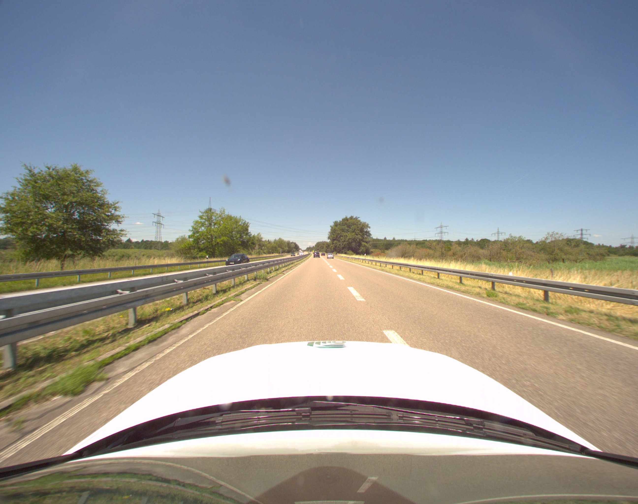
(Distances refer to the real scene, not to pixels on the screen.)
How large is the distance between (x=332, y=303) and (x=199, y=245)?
52762mm

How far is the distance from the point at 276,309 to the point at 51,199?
1038 inches

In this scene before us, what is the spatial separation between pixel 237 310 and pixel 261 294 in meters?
2.53

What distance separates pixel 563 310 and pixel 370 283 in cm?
697

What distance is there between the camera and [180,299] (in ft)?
26.1

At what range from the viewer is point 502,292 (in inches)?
314

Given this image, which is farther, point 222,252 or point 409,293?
point 222,252

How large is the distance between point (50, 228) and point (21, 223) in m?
1.78

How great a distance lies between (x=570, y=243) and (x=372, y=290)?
62.6m

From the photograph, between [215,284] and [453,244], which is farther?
[453,244]

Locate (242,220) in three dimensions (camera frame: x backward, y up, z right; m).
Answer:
(-69.06, 8.71, -23.54)

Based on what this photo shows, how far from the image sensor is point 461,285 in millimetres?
10087

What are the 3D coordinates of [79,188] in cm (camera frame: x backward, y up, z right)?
(-2249, 580, -2298)

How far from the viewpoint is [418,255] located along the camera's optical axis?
172 feet

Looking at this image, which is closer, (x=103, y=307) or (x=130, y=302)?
(x=103, y=307)

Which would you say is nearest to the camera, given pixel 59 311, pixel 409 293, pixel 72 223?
pixel 59 311

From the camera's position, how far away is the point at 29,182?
21342 millimetres

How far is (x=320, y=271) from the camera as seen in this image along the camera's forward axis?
19346 millimetres

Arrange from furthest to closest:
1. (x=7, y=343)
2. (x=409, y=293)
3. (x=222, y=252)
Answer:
(x=222, y=252), (x=409, y=293), (x=7, y=343)

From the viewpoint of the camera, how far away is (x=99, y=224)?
988 inches

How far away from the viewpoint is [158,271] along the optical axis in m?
21.1

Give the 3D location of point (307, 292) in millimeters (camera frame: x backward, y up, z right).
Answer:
(-9205, -1597, -611)

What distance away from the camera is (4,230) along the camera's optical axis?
20318mm
